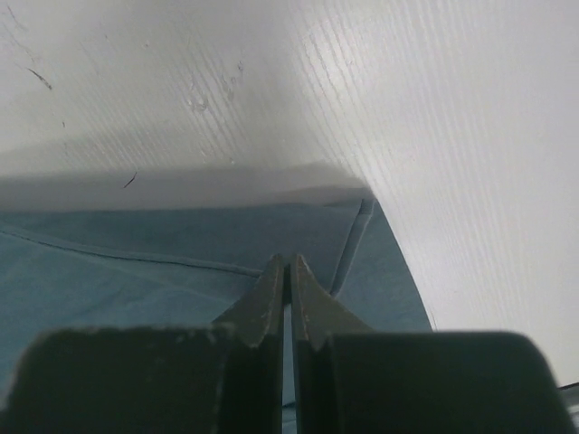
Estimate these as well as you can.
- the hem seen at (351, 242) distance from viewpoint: 23.2 centimeters
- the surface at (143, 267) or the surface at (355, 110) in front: the surface at (355, 110)
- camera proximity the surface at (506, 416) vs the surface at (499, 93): the surface at (506, 416)
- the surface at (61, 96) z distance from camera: 19.4 centimeters
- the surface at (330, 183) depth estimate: 22.4 centimeters
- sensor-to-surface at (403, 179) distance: 22.5 centimeters
